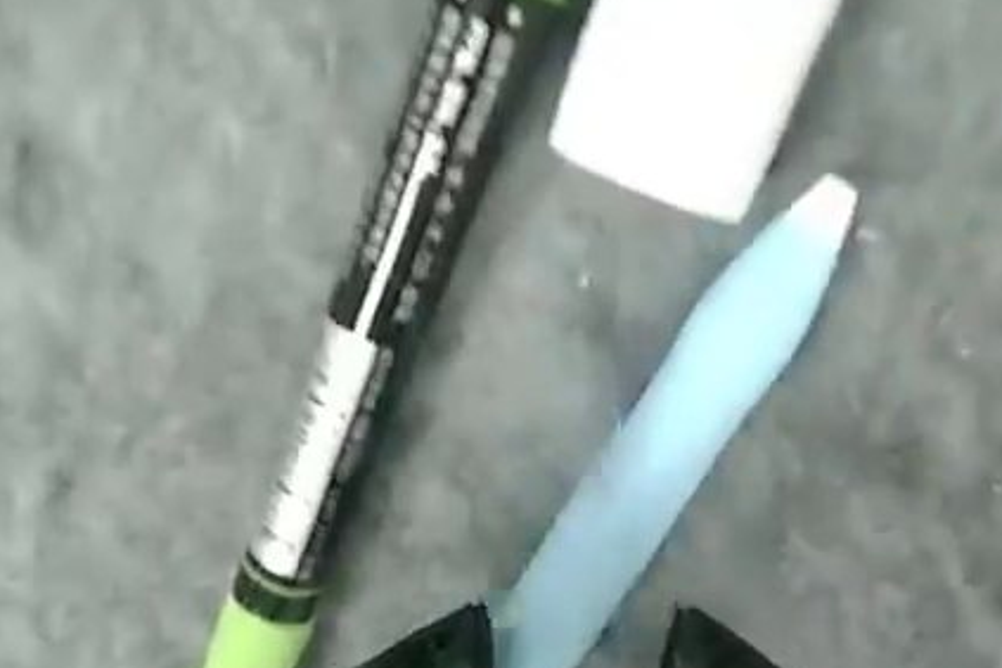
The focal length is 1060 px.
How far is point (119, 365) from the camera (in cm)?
12.1
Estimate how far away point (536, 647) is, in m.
0.13
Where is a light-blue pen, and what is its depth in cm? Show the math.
Position in the image: (664, 418)
Edges: (616, 433), (694, 487)
Size in the image = sqrt((694 - 616)^2 + (487 - 433)^2) = 95 px
Actual size ≈ 1.1 cm
Distance from the camera = focal length * actual size / size in the image = 1060 * 1.1 / 95 = 12.3 cm
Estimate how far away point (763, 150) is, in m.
0.10
